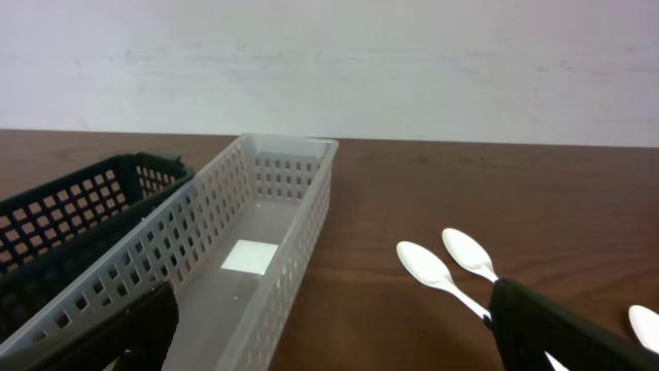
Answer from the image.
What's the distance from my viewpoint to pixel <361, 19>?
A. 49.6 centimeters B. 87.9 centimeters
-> A.
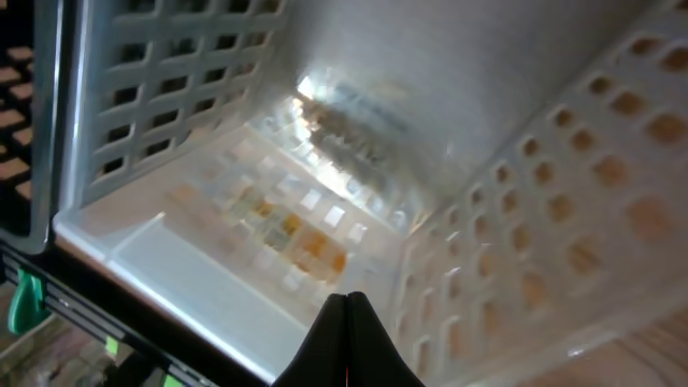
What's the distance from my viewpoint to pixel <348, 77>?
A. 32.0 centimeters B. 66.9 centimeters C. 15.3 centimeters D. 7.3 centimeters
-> C.
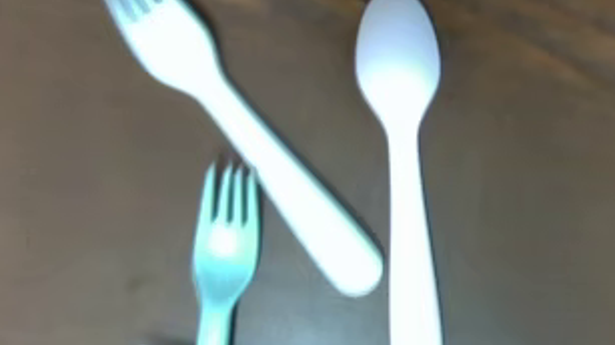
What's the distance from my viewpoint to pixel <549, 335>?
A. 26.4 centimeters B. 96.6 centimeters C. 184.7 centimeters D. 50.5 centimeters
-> A.
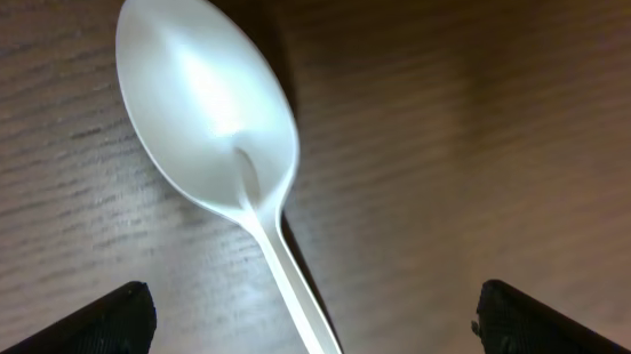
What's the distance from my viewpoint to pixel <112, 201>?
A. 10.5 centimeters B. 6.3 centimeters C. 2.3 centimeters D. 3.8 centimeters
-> A.
